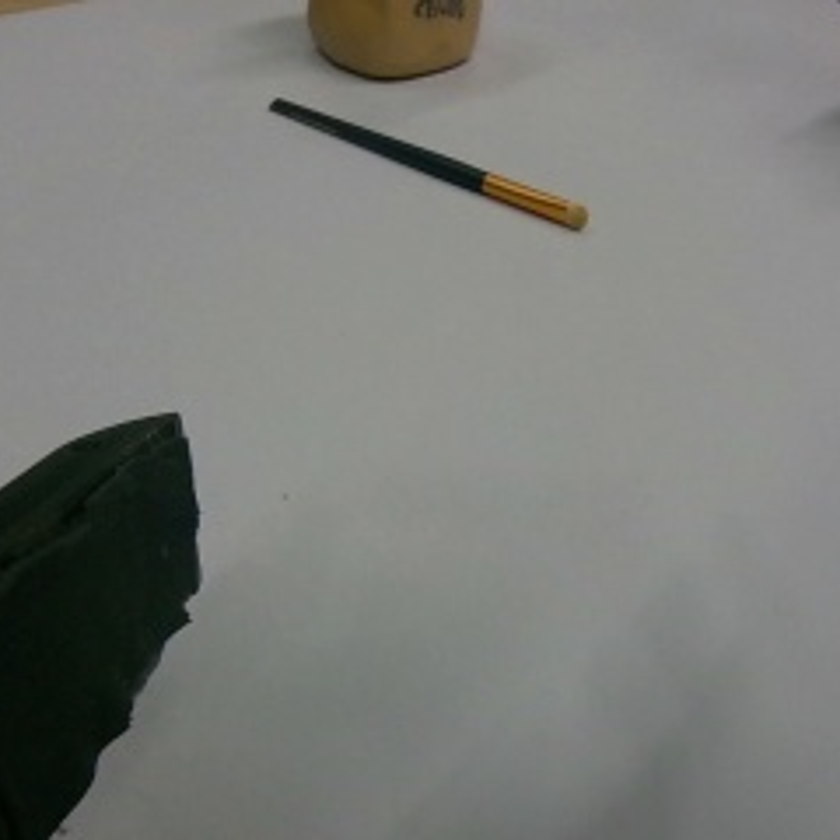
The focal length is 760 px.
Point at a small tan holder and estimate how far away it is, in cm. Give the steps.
Location: (393, 40)
Endpoints: (316, 40), (474, 40)
Size in the image = 474 - 316 = 158 px
Actual size ≈ 7.7 cm
Distance = focal length * actual size / size in the image = 760 * 7.7 / 158 = 37.0 cm
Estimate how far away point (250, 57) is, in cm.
36.4
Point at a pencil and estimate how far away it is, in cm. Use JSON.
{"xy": [449, 169], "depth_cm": 29.7}
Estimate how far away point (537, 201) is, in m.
0.285
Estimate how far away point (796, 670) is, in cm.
16.5
